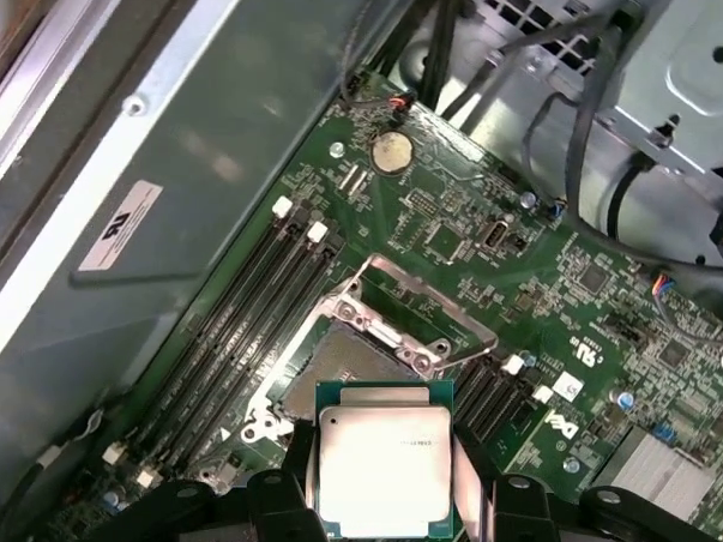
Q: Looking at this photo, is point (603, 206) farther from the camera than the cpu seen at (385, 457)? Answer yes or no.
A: yes
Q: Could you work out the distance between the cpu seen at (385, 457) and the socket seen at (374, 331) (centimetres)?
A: 9.7 centimetres
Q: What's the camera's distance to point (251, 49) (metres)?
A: 0.136 metres
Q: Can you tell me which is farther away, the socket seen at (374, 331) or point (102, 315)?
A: the socket seen at (374, 331)
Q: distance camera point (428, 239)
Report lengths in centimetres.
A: 24.5 centimetres
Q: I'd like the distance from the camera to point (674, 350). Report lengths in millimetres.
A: 246 millimetres
